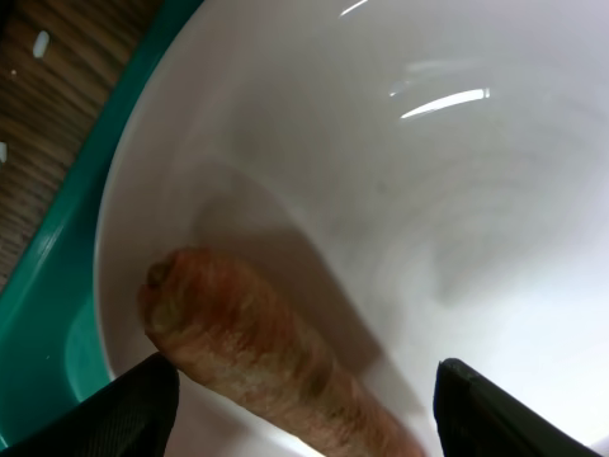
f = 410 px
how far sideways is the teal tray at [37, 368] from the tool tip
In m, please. 0.069 m left
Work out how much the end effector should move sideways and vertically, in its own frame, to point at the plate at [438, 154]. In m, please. 0.031 m right / 0.046 m up
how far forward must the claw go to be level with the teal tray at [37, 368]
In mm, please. approx. 8 mm
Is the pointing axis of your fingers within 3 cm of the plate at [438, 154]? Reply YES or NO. NO
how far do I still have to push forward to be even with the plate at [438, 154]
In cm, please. approx. 2.4 cm
